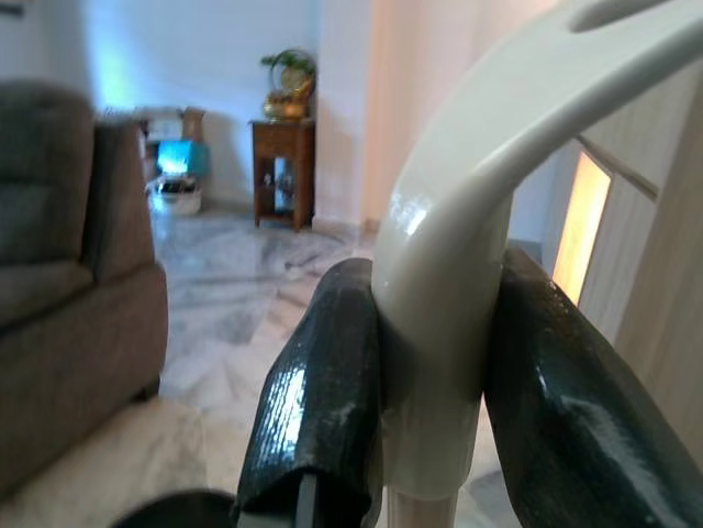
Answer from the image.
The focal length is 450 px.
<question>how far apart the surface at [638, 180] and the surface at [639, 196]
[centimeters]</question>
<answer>It's about 3.9 centimeters.</answer>
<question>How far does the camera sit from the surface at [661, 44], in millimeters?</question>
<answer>70 millimeters or so.</answer>
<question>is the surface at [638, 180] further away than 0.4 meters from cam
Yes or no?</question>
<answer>yes</answer>
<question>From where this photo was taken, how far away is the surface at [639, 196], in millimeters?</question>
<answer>Estimated at 902 millimeters.</answer>
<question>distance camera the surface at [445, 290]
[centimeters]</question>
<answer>6.5 centimeters from the camera.</answer>
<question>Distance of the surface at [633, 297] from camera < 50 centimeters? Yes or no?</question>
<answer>no</answer>
